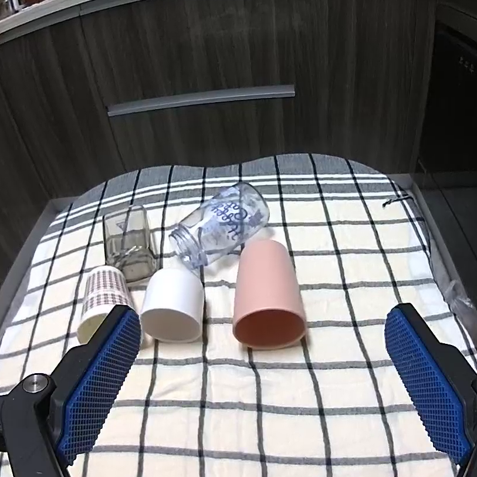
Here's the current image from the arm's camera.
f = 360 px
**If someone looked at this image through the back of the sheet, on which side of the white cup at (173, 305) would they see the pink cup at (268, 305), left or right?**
left

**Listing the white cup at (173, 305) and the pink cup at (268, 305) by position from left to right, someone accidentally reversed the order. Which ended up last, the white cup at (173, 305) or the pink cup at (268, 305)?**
the white cup

